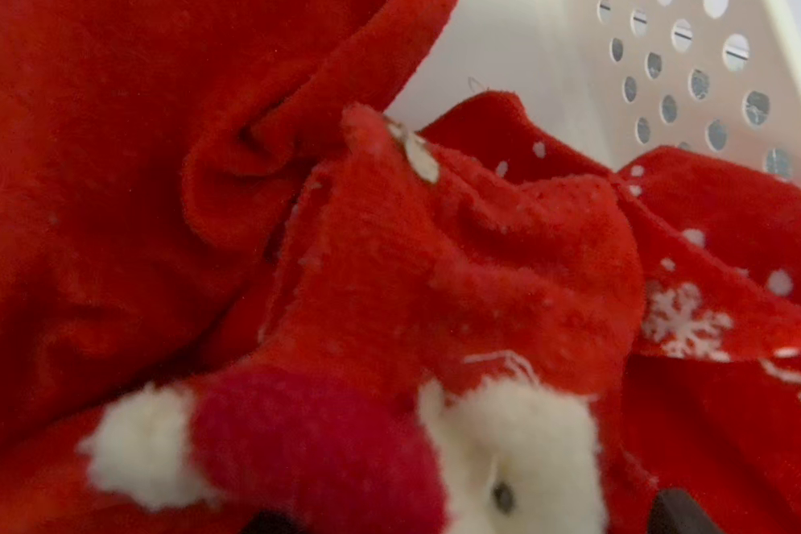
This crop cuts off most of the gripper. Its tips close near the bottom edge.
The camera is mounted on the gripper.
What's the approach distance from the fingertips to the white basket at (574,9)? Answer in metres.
0.156 m
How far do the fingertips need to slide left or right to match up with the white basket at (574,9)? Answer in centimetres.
4.2 cm right
